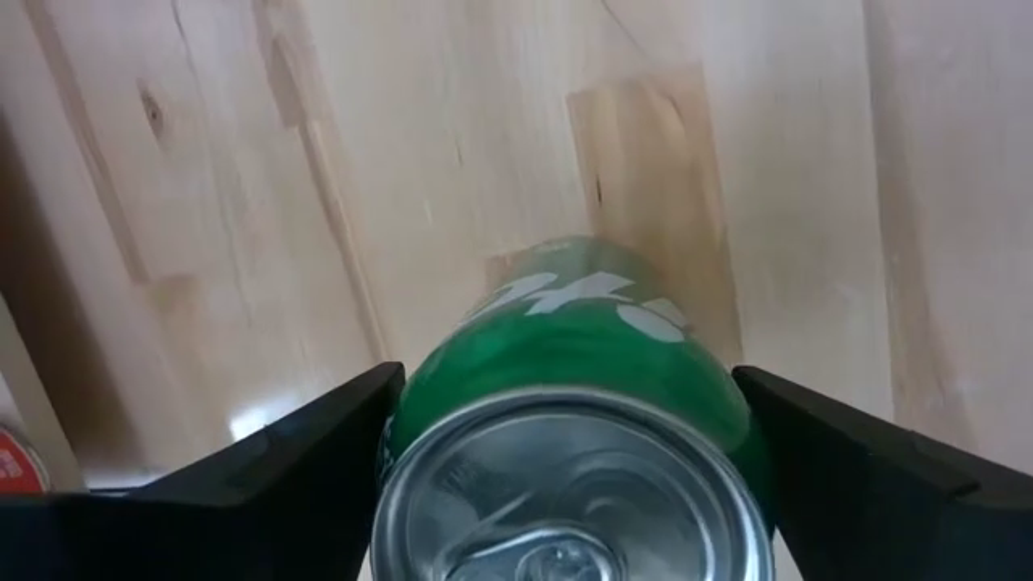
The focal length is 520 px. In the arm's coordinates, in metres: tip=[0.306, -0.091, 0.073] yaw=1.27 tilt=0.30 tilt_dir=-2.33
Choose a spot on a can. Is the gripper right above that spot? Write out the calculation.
Can: at (575, 457)
Spot straight below the gripper: (569, 386)
Error right in the picture ≈ 0.008 m
Error up in the picture ≈ 0.006 m (measured parallel to the ground, though from here the point appears below the landing spot)
Picture right, in the arm's axes = (cos(yaw), sin(yaw)) = (cos(1.27), sin(1.27)) = (0.296, 0.955)
Picture up, in the arm's axes = (-sin(yaw), cos(yaw)) = (-0.955, 0.296)
Move = error right × picture right + error up × picture up = 0.008 × (0.296, 0.955) + 0.006 × (-0.955, 0.296) = (-0.003, 0.009) m
Goal = tip + move = (0.306, -0.091) + (-0.003, 0.009) = (0.303, -0.082) m
Distance to move = √((-0.003)² + 0.009²) = 0.009 m
Lined up (within 0.02 m)? 0.009 < 0.02, so yes
